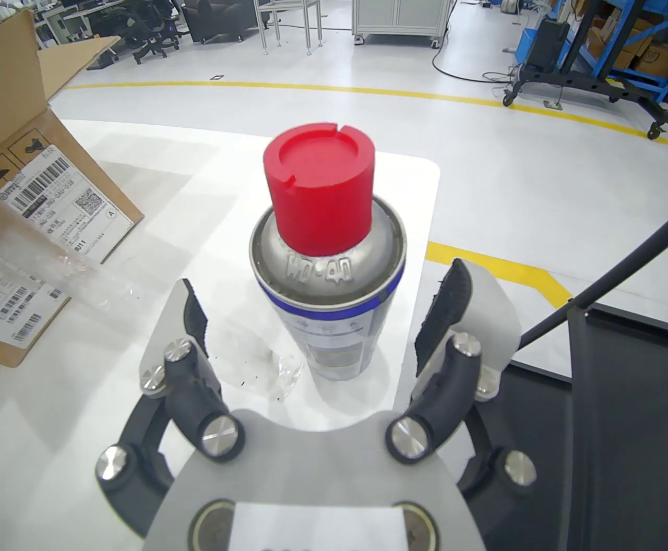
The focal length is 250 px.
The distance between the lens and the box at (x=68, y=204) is 0.26 metres.
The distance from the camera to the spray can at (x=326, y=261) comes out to 0.09 metres.
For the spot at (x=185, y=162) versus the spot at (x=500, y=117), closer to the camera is the spot at (x=185, y=162).
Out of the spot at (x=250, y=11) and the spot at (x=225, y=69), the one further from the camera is the spot at (x=250, y=11).
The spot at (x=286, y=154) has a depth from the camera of 0.07 metres.
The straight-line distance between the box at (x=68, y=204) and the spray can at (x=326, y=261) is 0.34 metres.
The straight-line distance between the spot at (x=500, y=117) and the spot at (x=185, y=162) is 2.02 metres.
